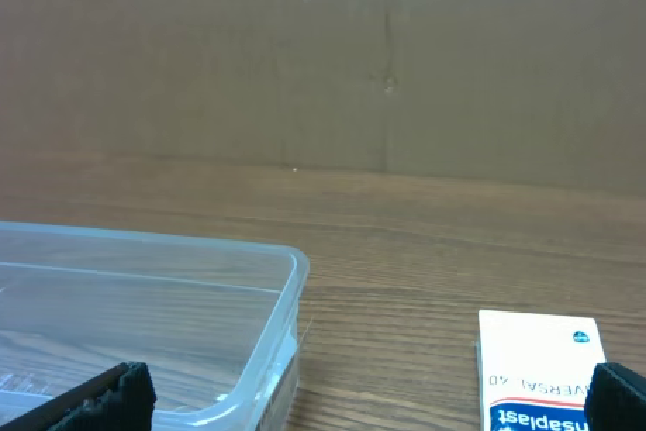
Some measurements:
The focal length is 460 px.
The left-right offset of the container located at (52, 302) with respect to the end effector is 9.7 inches left.
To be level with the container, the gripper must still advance 8.8 inches.
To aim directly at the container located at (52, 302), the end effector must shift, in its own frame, down.
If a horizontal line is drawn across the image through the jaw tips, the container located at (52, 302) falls above it.
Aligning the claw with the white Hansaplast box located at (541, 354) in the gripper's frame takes 4.5 inches right and 5.1 inches down.
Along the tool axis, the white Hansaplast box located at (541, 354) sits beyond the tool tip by 6.3 inches.
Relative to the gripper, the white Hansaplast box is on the right.
